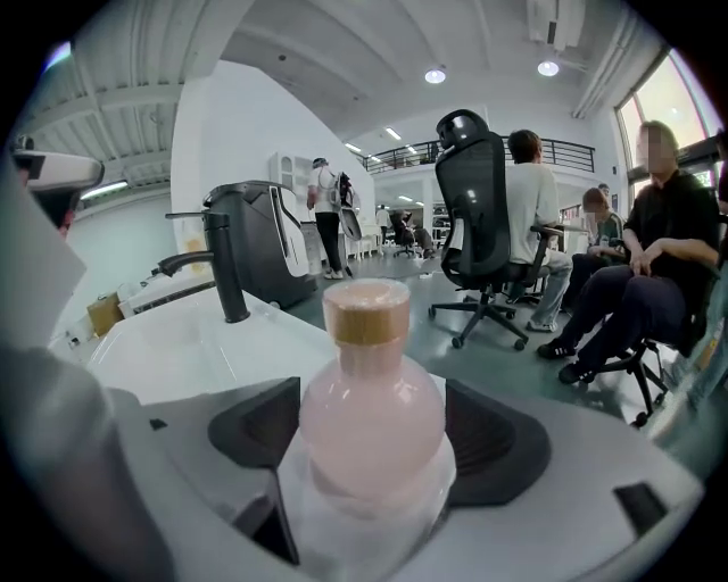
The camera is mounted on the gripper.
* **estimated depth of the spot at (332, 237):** 215.6 centimeters
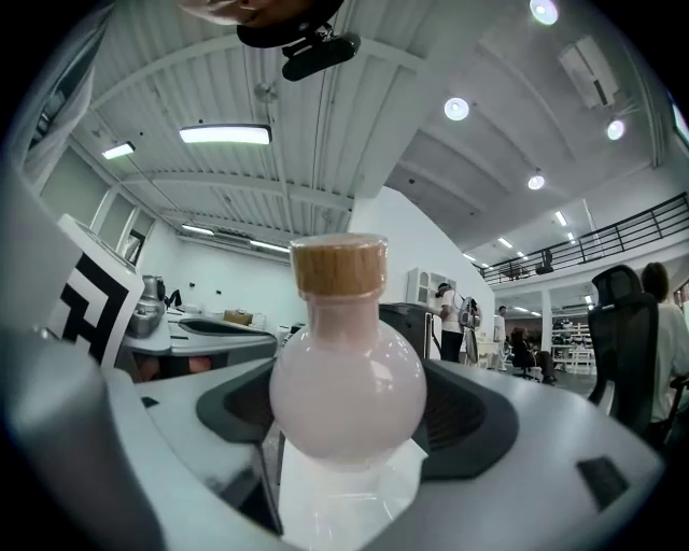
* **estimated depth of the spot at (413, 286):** 263.9 centimeters
